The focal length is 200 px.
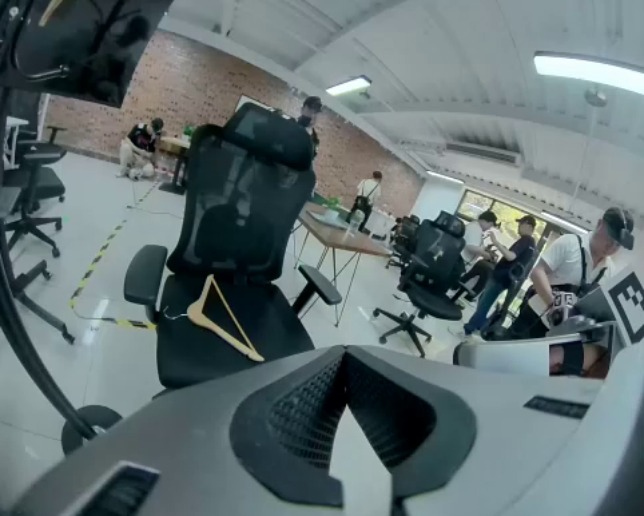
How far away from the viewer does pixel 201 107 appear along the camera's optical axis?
262.8cm

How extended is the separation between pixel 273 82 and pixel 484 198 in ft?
19.199

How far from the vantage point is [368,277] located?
2.773m

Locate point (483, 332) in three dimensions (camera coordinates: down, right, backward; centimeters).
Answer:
(102.1, 205.5, -208.4)

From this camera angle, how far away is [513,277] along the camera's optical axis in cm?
167.8

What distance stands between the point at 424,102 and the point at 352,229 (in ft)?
9.868

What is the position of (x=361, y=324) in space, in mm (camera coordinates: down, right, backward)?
(594, 341, -1735)

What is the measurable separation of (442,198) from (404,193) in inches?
44.73

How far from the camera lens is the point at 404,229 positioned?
405.8 centimetres

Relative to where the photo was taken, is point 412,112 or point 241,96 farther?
point 412,112

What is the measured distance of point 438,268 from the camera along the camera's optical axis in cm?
169.2

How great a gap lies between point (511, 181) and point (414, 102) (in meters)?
3.134

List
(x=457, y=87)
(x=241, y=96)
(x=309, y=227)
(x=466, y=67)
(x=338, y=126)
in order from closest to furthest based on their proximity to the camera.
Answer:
(x=309, y=227) < (x=466, y=67) < (x=457, y=87) < (x=241, y=96) < (x=338, y=126)

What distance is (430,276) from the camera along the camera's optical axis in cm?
170.5

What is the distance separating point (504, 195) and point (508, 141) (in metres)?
2.309

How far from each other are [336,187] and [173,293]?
176.37 inches

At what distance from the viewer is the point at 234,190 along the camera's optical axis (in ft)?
2.287

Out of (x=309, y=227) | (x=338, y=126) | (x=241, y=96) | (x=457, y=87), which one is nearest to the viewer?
(x=309, y=227)

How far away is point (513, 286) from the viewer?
1724 millimetres

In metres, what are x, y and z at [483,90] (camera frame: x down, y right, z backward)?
(-2.106, 1.991, -1.549)

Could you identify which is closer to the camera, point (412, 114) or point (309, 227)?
point (309, 227)

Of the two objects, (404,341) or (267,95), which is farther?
(267,95)

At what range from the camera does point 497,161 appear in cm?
244.0
